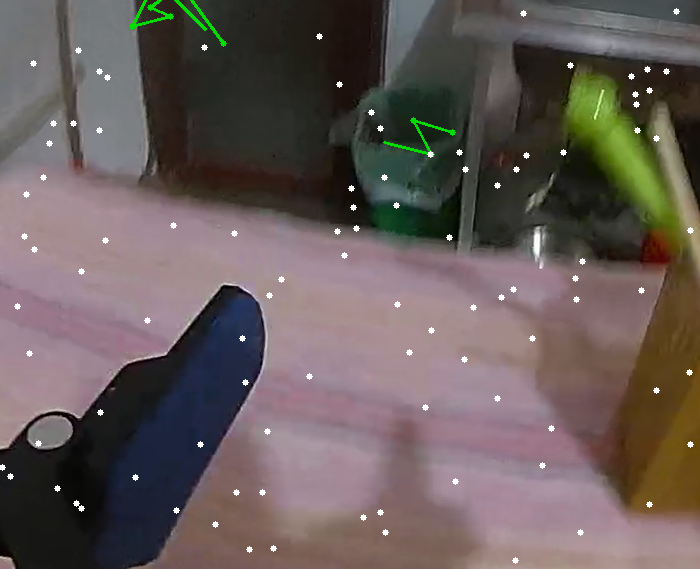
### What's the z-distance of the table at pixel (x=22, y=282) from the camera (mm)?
It's 407 millimeters away.

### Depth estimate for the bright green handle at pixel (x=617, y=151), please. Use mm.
The depth is 227 millimeters.

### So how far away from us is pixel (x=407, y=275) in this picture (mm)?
435 millimeters or so.

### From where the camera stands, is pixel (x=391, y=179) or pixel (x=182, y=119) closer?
Pixel (x=391, y=179) is closest.

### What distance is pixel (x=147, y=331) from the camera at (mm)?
It's about 387 millimeters away.

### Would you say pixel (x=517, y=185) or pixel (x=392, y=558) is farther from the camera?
Pixel (x=517, y=185), it's more distant.

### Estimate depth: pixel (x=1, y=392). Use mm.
The depth is 342 millimeters.

